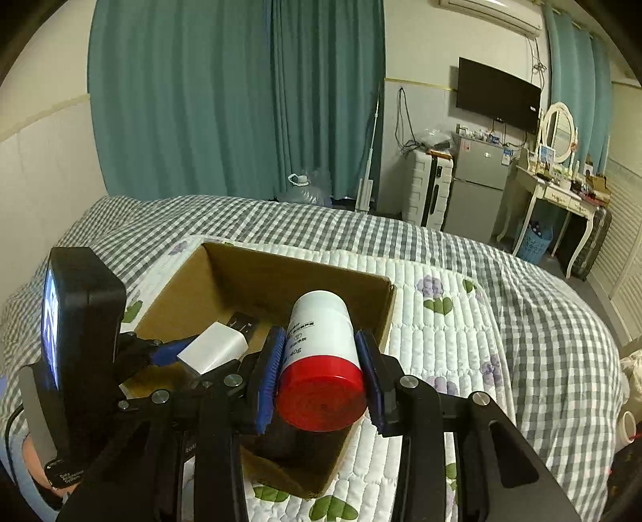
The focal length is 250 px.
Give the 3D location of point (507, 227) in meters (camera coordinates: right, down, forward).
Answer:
(1.591, -0.355, 1.641)

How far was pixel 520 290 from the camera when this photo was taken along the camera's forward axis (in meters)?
0.291

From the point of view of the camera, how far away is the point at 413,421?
0.055 meters

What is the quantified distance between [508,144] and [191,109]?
2210 mm

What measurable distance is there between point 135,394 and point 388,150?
6.789 ft

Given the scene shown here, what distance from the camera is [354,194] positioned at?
213.1 centimetres

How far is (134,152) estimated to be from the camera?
31.28 inches

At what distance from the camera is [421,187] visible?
1.478 m

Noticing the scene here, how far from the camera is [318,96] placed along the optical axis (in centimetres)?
169.0

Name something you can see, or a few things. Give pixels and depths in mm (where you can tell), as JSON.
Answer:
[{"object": "small fridge", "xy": [476, 193], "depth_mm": 1392}, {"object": "grey checked cover", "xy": [542, 289]}, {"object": "dressing table", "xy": [558, 189]}, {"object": "suitcase", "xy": [427, 189], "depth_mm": 1470}, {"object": "red cap", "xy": [321, 361], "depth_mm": 81}, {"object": "white floral quilt", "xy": [441, 333], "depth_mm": 282}]

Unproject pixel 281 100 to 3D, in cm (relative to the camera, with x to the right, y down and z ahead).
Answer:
(-33.0, -143.2, 173.4)

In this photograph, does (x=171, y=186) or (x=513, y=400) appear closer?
(x=513, y=400)

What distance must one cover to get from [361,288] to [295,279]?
2.77 inches

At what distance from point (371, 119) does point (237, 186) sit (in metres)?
1.187

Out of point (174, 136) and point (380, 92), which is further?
point (380, 92)

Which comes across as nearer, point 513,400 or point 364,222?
point 513,400

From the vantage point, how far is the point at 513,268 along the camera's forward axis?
0.360 metres

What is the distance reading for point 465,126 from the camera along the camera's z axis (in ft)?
4.661
